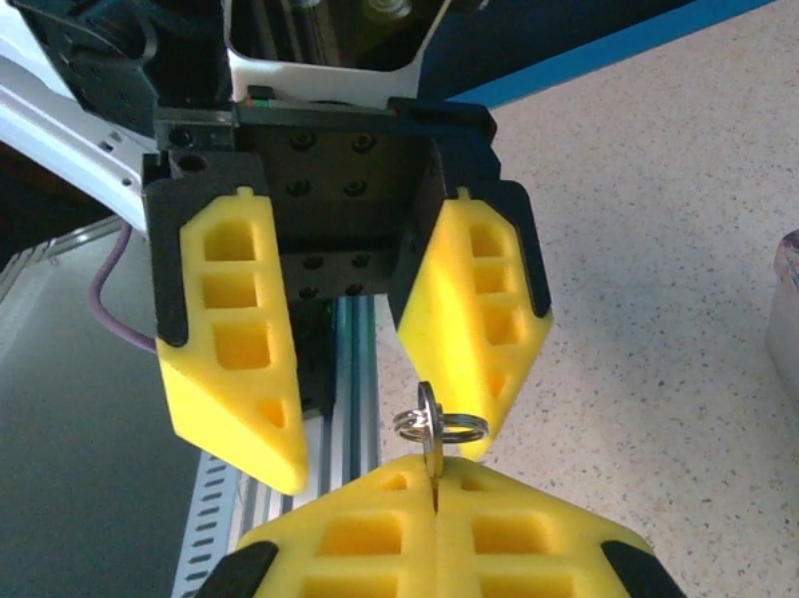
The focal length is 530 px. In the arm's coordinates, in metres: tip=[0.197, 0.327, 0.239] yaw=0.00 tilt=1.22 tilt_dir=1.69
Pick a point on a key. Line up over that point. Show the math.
Key: pixel (430, 450)
Spot straight below the gripper: (437, 485)
Offset right in the image ~ 0.003 m
Offset up in the image ~ 0.000 m
Image right, in the arm's axes = (cos(yaw), sin(yaw)) = (cos(0.00), sin(0.00)) = (1.000, 0.000)
Image up, in the arm's axes = (-sin(yaw), cos(yaw)) = (0.000, 1.000)
Move = offset right * image right + offset up * image up = 0.003 * (1.000, 0.000) + 0.000 * (0.000, 1.000) = (0.003, 0.000) m
Target = tip + move = (0.197, 0.327) + (0.003, 0.000) = (0.200, 0.327) m
Distance to move = sqrt(0.003**2 + 0.000**2) = 0.003 m
Lined up already (within 0.02 m)? 0.003 < 0.02, so yes
